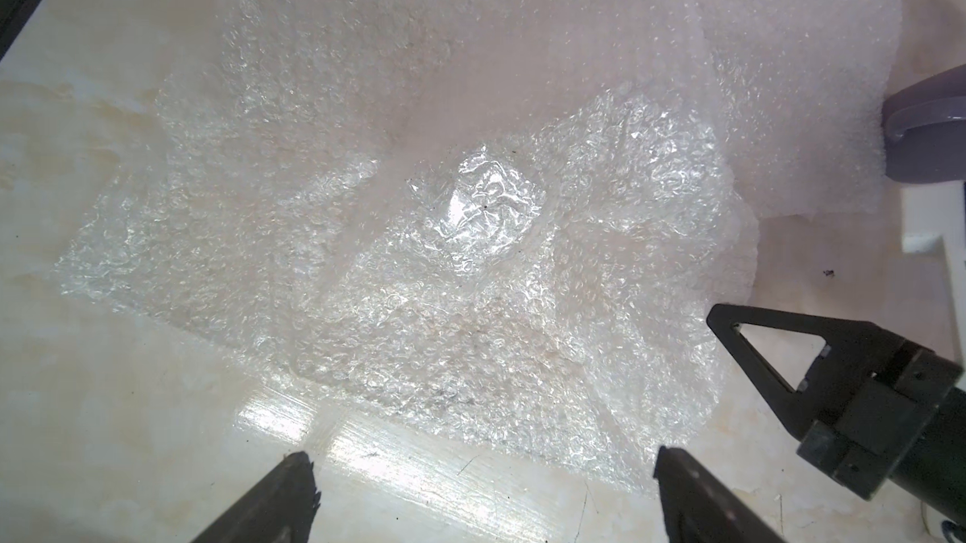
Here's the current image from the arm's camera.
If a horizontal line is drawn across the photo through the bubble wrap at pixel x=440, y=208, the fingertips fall below it.
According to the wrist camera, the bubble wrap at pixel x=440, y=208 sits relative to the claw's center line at 9 millimetres up.
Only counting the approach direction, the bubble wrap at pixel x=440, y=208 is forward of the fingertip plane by 168 millimetres.
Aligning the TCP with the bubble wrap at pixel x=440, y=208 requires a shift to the left.
